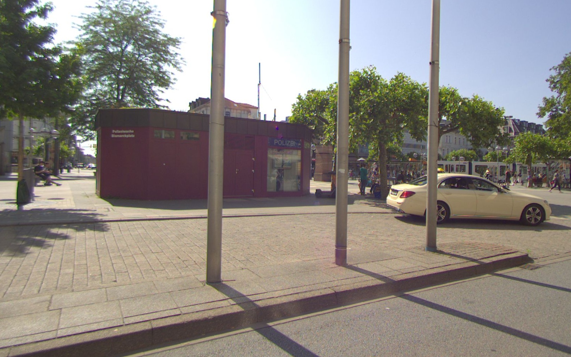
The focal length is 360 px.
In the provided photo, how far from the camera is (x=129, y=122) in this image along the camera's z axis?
13579mm

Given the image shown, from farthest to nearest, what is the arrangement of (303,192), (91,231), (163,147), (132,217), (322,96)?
1. (303,192)
2. (322,96)
3. (163,147)
4. (132,217)
5. (91,231)

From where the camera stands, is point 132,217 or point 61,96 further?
point 61,96

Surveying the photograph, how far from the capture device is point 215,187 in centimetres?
437

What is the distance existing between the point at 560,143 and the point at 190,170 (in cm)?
3101

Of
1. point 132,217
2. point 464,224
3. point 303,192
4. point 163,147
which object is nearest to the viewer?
point 132,217

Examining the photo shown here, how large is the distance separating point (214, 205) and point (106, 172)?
37.1 feet

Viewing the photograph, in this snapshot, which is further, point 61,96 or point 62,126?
point 62,126

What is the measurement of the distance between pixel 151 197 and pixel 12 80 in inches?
212

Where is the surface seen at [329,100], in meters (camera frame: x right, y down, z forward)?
(1.89, -3.23, 15.40)

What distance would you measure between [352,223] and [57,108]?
973cm

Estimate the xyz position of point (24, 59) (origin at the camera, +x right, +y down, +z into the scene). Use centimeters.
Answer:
(-781, -343, 1097)

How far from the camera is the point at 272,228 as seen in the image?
8296mm

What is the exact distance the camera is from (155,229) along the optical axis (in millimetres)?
7958

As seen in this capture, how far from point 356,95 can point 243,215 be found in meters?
10.1

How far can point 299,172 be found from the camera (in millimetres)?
17132

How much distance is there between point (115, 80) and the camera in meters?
42.1

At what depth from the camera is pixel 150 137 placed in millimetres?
13575

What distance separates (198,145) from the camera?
47.8 ft

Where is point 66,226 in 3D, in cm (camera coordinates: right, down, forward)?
(-458, 97, 775)

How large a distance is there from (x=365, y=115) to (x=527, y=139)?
81.1ft

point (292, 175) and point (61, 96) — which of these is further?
point (292, 175)

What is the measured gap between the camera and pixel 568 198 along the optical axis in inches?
706
